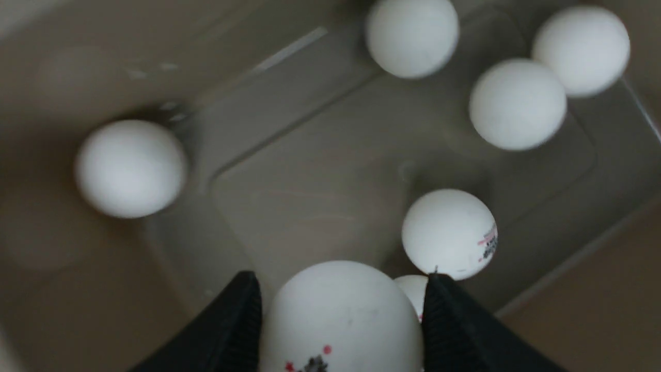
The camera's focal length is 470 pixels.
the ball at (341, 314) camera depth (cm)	10
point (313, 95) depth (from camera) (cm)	23
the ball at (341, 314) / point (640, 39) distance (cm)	23
